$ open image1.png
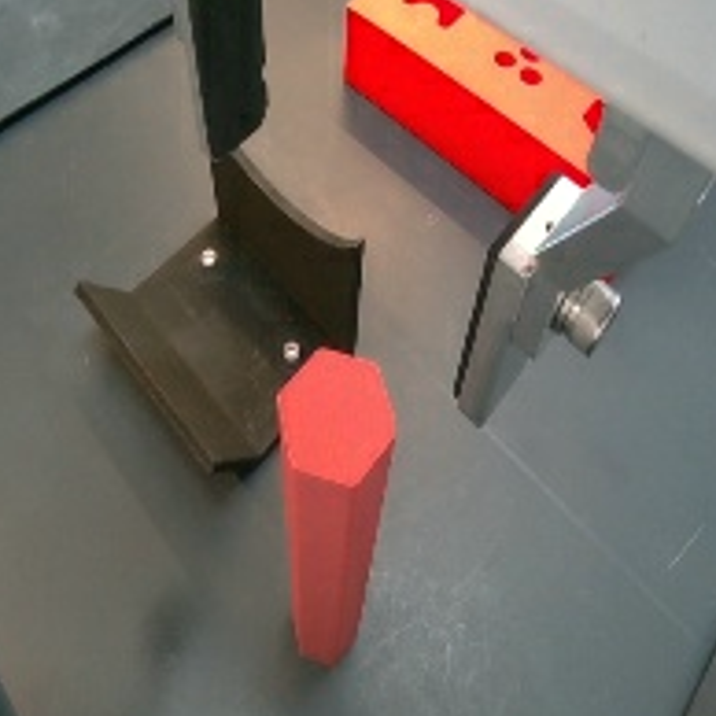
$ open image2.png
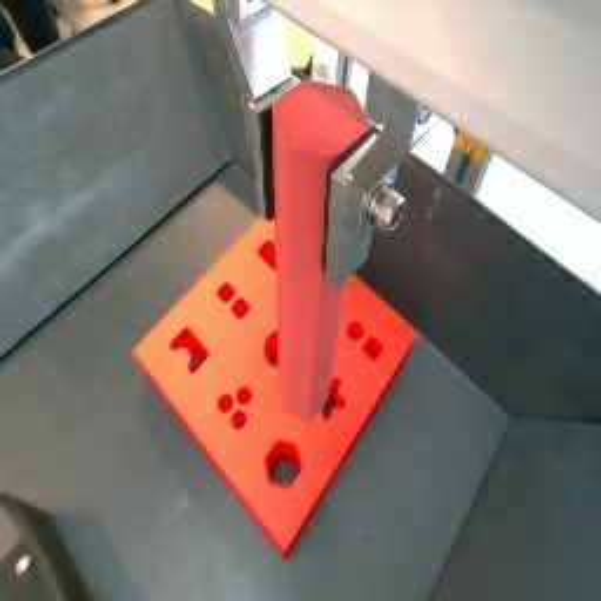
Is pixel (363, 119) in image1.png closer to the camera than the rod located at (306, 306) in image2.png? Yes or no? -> no
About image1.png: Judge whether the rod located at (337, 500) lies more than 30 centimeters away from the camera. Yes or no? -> no
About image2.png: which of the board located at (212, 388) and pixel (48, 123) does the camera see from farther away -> pixel (48, 123)
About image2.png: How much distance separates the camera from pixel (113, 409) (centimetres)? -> 43.0 centimeters
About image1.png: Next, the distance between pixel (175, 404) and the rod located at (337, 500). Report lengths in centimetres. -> 15.7 centimeters
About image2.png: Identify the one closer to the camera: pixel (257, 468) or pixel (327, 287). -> pixel (327, 287)
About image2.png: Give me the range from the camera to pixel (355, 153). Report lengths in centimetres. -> 11.4 centimeters
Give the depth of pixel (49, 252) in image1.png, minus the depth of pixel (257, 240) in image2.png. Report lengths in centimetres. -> -11.2 centimeters
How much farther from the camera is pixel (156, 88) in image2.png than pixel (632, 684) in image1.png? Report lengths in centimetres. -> 26.3 centimeters
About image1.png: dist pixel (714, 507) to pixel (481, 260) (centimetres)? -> 16.6 centimeters
